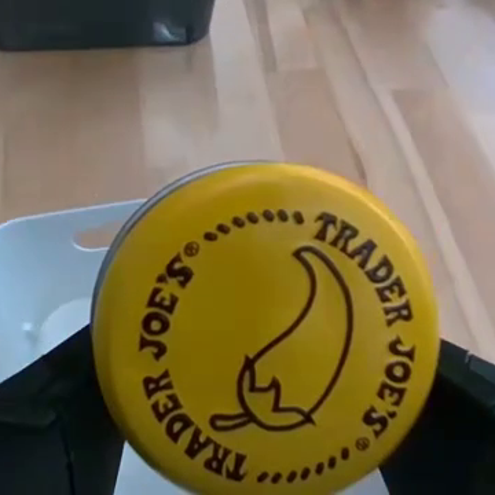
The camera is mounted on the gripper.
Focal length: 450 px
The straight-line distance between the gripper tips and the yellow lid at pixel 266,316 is 4.5 cm.
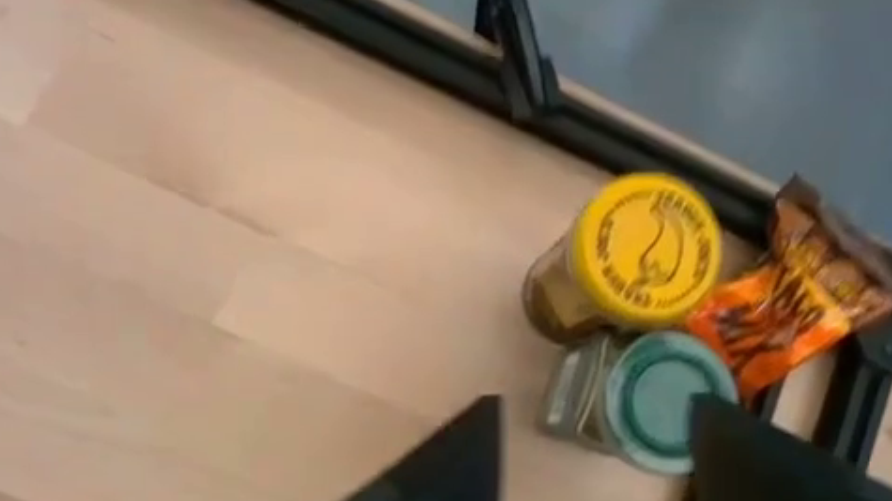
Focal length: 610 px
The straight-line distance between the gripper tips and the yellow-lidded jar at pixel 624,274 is 9.4 cm.
